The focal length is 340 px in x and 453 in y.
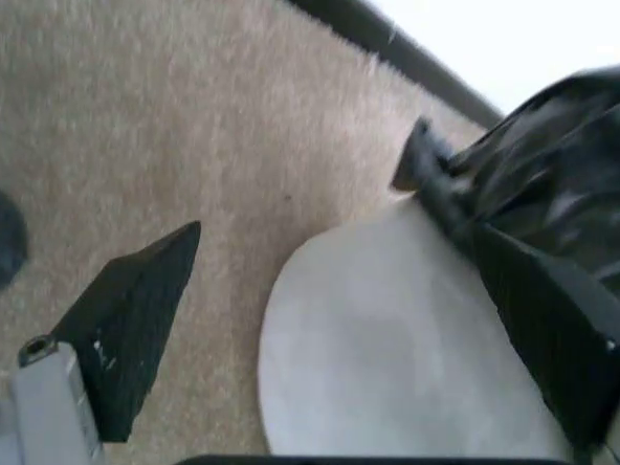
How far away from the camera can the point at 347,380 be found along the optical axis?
22.7cm

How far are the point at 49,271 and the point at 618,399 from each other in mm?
269

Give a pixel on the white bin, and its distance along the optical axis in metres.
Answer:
(385,368), 0.208 metres

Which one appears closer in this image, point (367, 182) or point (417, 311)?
point (417, 311)

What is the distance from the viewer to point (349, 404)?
0.735ft

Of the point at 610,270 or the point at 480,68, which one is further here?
the point at 480,68

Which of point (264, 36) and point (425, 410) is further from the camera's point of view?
point (264, 36)

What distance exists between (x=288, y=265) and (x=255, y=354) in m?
0.069

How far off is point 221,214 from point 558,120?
247mm

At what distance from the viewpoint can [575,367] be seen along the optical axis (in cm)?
8.0

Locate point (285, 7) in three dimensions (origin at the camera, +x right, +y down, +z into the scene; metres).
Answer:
(-0.029, -0.199, 0.398)

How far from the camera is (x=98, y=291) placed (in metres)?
0.085

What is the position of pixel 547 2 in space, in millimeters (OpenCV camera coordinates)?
(323, -234, 456)

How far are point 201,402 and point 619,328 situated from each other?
26.2cm

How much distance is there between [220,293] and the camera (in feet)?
0.963

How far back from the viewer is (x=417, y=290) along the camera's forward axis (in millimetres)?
202

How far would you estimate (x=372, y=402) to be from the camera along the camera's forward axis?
0.211m

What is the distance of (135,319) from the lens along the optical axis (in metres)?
0.085
